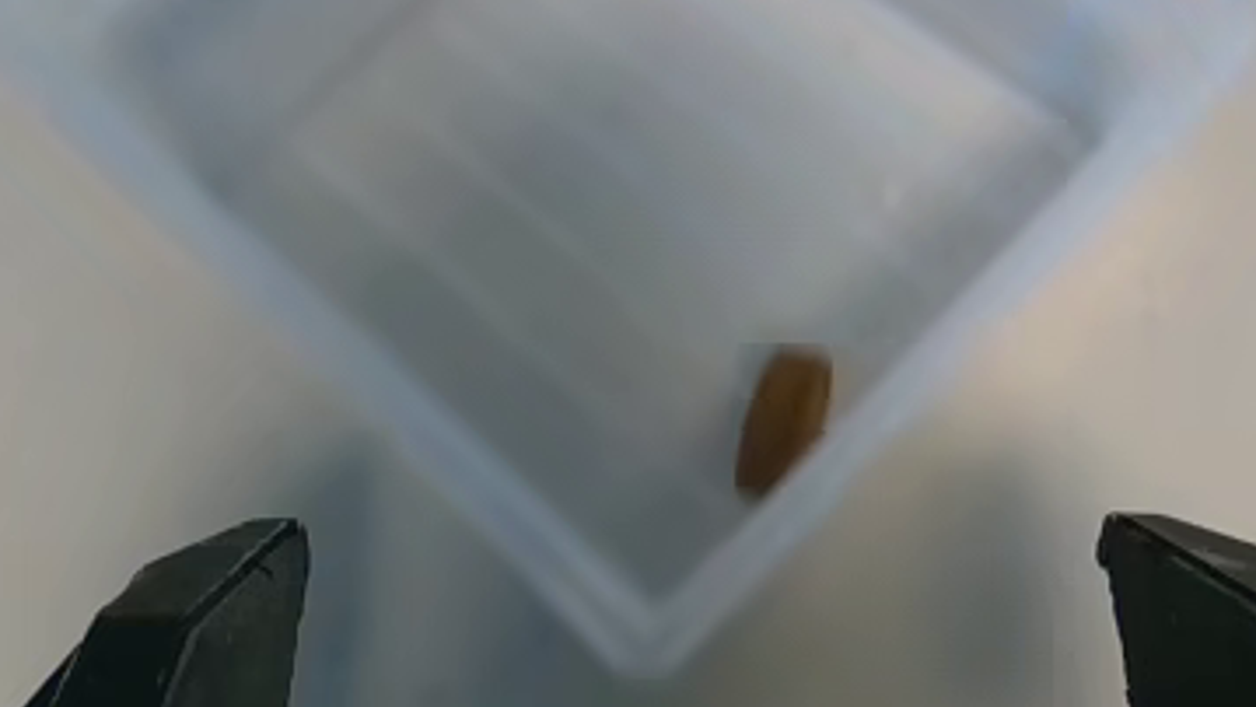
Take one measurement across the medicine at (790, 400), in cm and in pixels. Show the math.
Real span ≈ 1.9 cm
Opposite edges: (764, 496), (805, 347)
Apparent span = √((805 - 764)² + (496 - 347)²) = 155 px
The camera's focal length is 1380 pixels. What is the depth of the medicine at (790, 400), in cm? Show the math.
Depth = focal length · real span / apparent span = 1380 · 1.9 / 155 = 16.9 cm
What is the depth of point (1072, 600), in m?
0.157
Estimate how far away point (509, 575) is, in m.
0.169
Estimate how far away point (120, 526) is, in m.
0.179
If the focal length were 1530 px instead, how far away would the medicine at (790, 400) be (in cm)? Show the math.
Depth = focal length · real span / apparent span = 1530 · 1.9 / 155 = 18.8 cm
